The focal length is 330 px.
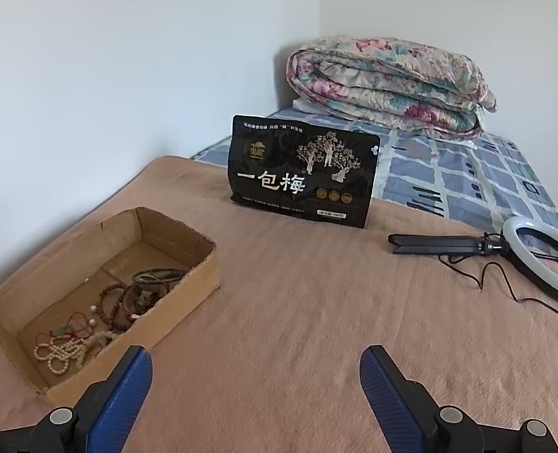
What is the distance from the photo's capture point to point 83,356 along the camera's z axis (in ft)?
0.92

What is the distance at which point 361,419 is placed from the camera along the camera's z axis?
0.26m

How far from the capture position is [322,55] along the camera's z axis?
99.6cm

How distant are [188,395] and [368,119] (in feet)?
3.44

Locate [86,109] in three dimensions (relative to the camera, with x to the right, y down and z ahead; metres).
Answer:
(-0.334, -0.218, 0.479)

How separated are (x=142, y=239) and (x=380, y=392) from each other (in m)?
0.44

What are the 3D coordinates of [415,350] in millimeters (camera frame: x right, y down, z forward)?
(154, 132, 321)

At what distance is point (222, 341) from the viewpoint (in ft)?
1.07

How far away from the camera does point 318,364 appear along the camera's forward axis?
30.6cm

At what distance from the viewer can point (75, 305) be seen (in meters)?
0.34

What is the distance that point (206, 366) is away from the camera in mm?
300

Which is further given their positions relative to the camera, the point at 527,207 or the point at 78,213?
the point at 527,207

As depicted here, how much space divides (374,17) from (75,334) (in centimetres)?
159.4

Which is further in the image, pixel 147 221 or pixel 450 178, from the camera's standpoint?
pixel 450 178

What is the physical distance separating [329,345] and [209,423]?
148 mm

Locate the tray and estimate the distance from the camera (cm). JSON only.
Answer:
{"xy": [183, 302], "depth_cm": 33.4}

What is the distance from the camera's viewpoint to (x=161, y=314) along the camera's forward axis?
0.30 metres

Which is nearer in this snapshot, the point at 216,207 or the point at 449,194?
the point at 216,207
